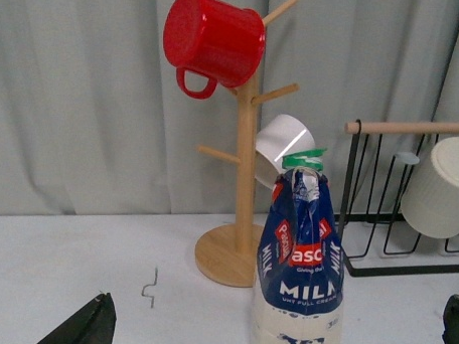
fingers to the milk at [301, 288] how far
Close to 18.5 cm.
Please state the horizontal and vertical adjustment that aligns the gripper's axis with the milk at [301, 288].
Move 3.7 cm right and 11.6 cm down.
